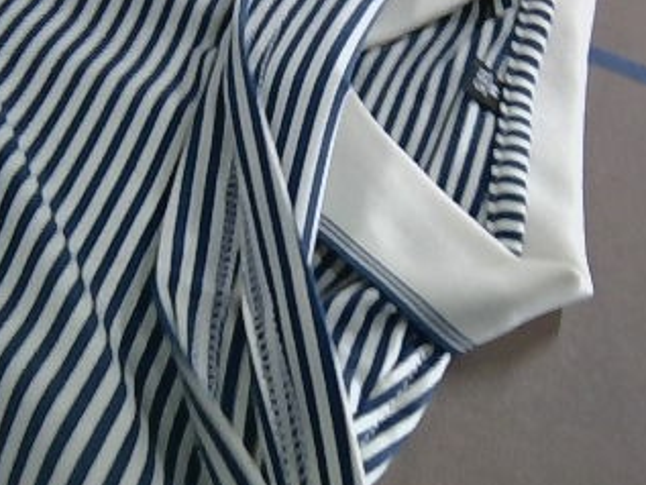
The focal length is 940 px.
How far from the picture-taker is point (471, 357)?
25.1cm

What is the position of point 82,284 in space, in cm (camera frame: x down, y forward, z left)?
(1.0, 21.5, 5.5)

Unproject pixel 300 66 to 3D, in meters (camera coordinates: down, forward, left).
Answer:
(-0.051, 0.274, 0.007)

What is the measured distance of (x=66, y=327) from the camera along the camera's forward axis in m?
0.205

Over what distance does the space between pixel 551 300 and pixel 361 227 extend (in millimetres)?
54

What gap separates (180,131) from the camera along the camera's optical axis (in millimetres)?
256

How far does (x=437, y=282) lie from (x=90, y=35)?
0.122m

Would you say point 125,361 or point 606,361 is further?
point 606,361

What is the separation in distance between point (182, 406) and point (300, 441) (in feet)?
0.094

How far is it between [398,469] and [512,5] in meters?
0.177

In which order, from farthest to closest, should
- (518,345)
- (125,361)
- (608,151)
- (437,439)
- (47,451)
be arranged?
1. (608,151)
2. (518,345)
3. (437,439)
4. (125,361)
5. (47,451)

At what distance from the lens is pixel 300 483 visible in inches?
7.37

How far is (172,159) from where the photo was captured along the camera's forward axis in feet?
0.817

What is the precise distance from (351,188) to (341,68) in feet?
0.125

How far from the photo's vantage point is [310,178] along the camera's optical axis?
0.823ft

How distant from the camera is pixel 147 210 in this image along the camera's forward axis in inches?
9.36

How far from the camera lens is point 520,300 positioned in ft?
0.817

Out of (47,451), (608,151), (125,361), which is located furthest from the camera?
(608,151)

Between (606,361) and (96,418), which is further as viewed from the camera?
(606,361)

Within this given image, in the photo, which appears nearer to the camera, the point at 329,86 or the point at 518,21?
the point at 329,86

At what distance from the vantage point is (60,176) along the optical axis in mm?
238

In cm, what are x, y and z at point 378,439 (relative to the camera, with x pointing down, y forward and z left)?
(4.7, 22.5, -1.3)
